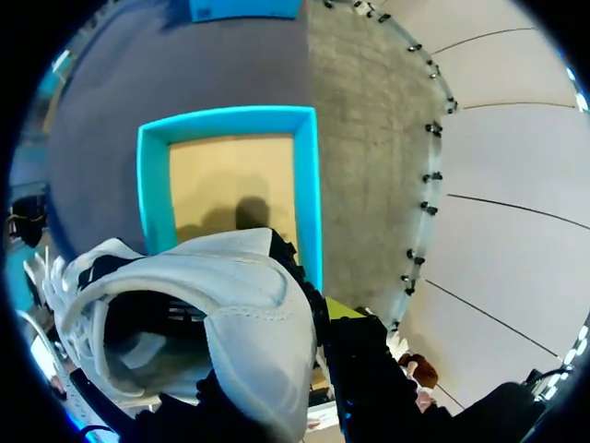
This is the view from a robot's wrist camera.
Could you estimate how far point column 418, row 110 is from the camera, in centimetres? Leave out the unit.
139.4
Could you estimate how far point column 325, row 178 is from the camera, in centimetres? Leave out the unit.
126.2
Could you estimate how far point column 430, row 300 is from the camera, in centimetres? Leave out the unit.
147.2
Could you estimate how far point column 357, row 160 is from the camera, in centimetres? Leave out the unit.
130.6
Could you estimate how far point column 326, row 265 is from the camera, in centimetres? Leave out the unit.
141.1
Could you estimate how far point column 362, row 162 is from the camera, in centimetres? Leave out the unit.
132.6
